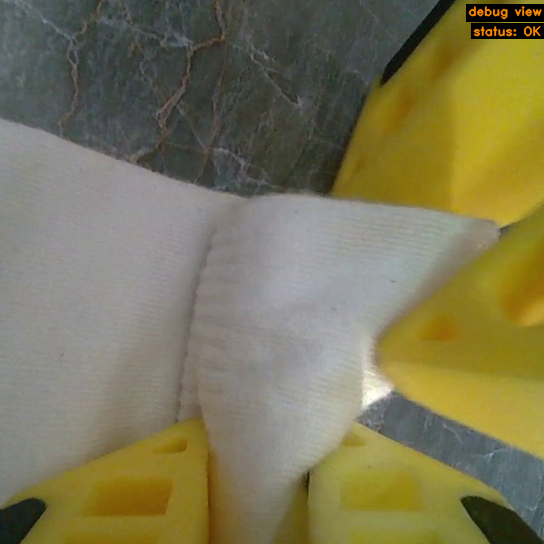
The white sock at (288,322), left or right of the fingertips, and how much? Right 0.4 cm.
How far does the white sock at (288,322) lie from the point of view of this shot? 7.5 cm.
